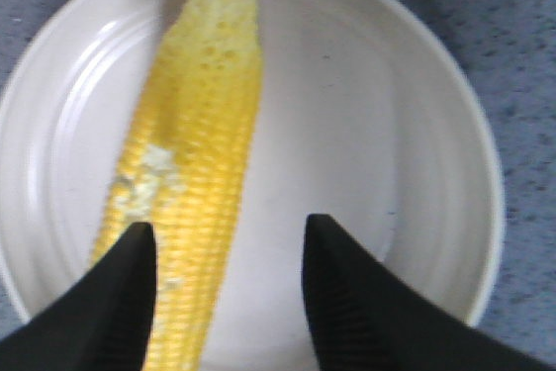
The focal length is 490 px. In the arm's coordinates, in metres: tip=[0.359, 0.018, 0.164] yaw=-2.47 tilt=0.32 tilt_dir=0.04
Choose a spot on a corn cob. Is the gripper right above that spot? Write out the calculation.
Corn cob: pixel (194, 157)
Going straight down, the gripper lands at: (274, 164)
Gap right in the image ≈ -0.022 m
Gap up in the image ≈ 0.010 m
Image right, in the arm's axes = (cos(yaw), sin(yaw)) = (cos(-2.47), sin(-2.47)) = (-0.783, -0.622)
Image up, in the arm's axes = (-sin(yaw), cos(yaw)) = (0.622, -0.783)
Move = gap right × image right + gap up × image up = -0.022 × (-0.783, -0.622) + 0.010 × (0.622, -0.783) = (0.023, 0.006) m
Target = tip + move = (0.359, 0.018) + (0.023, 0.006) = (0.382, 0.024) m
Length of the move = √(0.023² + 0.006²) = 0.024 m
Lined up (within 0.02 m)? 0.024 ≥ 0.02, so no
